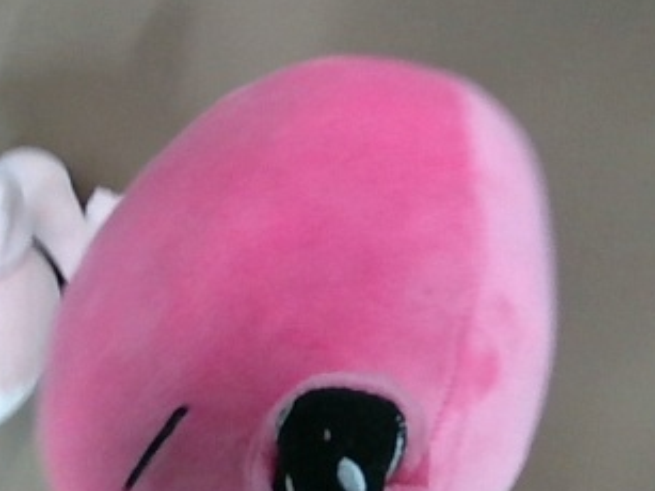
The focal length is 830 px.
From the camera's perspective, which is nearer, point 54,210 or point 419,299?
point 419,299

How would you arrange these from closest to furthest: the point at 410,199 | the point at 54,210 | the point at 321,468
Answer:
1. the point at 321,468
2. the point at 410,199
3. the point at 54,210

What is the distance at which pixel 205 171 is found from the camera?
187mm

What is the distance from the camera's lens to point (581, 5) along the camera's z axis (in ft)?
1.507

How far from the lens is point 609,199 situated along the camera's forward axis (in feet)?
1.657

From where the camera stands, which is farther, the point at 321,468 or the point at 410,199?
the point at 410,199

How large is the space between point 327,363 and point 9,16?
37.3 cm

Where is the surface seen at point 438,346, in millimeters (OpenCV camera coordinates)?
(21, 20, 158)

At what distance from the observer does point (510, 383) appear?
177 millimetres

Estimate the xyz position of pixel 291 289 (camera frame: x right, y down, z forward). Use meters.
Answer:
(-0.007, 0.009, 0.165)

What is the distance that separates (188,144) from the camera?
0.198 metres

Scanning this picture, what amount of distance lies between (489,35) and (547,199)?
108mm

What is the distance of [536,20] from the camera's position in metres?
0.462

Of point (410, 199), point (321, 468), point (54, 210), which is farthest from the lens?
point (54, 210)

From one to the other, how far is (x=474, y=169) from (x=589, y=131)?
0.343 metres

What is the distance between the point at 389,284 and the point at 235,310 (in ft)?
0.105

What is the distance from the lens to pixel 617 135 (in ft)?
1.605

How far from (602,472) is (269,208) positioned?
1.629 feet

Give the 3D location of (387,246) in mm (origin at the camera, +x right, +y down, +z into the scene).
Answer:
(12, 0, 163)

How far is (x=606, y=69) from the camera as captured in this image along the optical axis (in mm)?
474

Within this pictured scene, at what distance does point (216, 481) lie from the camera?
159 millimetres

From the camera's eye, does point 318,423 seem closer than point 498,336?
Yes

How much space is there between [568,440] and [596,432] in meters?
0.021
